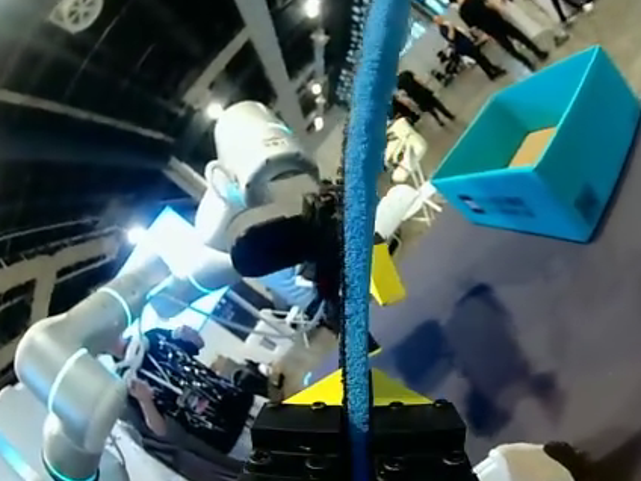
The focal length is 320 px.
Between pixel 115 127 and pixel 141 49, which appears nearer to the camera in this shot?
pixel 141 49

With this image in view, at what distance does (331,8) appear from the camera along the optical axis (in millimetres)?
6077

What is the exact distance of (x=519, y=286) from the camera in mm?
402

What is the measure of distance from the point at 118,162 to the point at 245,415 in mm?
5376

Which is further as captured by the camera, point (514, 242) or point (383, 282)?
point (514, 242)

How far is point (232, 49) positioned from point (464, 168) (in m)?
6.236

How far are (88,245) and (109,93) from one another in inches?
117.88

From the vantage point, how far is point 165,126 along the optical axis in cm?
542.3

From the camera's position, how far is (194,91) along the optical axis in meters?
5.424

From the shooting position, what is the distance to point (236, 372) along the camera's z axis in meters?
3.493

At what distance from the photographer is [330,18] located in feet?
20.378

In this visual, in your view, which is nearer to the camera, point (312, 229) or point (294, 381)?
point (312, 229)

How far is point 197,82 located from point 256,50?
143.7 cm

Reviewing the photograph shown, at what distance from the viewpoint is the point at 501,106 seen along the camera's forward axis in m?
0.629

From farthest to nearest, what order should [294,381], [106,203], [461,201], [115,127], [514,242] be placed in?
1. [106,203]
2. [115,127]
3. [294,381]
4. [461,201]
5. [514,242]

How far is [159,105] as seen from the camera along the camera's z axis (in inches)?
194.51

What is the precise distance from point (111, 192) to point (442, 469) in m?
6.566

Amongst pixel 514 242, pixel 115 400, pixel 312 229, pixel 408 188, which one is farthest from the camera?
pixel 408 188

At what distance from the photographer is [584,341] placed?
0.241 meters

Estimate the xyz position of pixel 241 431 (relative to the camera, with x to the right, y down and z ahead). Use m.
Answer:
(-0.416, 0.920, 1.322)

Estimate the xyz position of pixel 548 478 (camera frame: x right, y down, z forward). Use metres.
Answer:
(0.144, 0.158, 0.124)

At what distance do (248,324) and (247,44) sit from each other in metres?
5.309

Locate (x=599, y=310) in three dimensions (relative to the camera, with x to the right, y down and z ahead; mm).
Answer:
(304, 75, 243)
